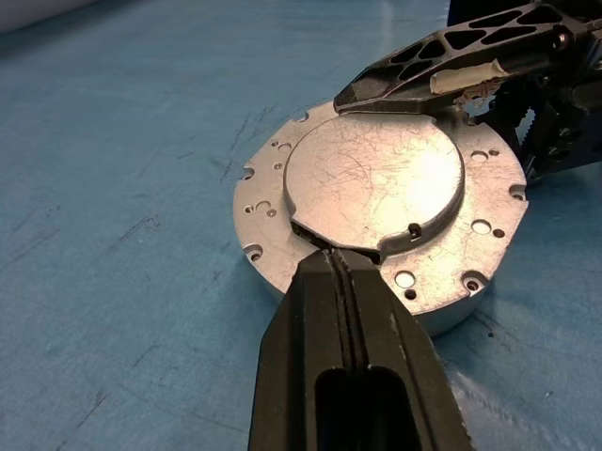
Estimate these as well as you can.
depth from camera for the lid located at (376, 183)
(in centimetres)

roughly 11.4 centimetres

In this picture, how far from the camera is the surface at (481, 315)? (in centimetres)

roughly 12.7 centimetres

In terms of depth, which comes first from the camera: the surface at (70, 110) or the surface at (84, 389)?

the surface at (84, 389)

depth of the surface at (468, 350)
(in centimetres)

roughly 11.8 centimetres

